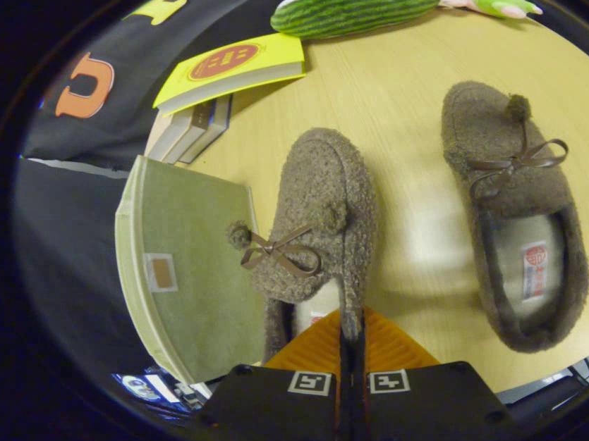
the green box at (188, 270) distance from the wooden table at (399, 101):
12.1 inches.
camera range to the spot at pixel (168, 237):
8.1 inches.
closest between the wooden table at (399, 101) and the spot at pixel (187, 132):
The wooden table at (399, 101).
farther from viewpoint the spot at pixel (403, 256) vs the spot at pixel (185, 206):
The spot at pixel (185, 206).
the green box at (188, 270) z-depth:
8.2 inches.
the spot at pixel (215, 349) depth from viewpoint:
7.4 inches.
